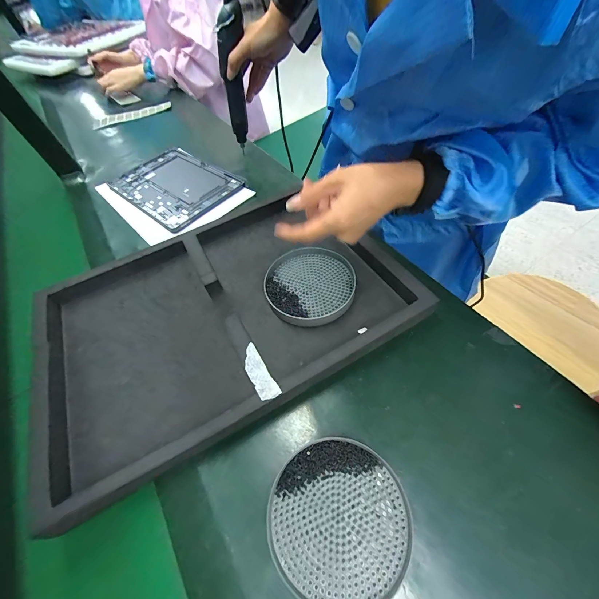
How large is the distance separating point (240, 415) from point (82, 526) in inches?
6.85

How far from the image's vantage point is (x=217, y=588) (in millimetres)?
231

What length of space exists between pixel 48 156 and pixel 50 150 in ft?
0.06

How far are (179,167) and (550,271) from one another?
153.2 cm

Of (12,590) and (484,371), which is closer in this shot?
(484,371)

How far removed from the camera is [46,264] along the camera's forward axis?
644 millimetres

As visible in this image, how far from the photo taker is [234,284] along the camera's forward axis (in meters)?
0.40

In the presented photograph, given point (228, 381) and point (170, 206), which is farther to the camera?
point (170, 206)

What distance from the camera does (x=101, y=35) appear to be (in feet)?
3.64

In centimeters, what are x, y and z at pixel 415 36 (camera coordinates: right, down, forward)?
(7.5, -16.9, 18.6)

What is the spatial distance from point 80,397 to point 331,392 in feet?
0.91

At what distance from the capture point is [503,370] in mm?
309

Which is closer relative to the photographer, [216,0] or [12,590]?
[12,590]

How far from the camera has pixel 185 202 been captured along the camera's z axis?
0.53 meters

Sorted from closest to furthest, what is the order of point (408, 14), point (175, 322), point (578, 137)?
point (408, 14) → point (578, 137) → point (175, 322)

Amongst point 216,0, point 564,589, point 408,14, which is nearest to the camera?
point 408,14

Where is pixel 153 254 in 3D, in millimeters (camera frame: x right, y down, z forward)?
(-212, -66, 419)

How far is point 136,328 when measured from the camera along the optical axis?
373 millimetres

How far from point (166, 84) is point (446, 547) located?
3.806 ft

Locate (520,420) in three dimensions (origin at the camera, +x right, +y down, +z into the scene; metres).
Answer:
(0.213, 0.116, 0.278)

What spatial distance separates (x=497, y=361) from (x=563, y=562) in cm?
16.4

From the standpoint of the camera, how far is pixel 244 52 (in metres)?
0.45

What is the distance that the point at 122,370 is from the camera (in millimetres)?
339
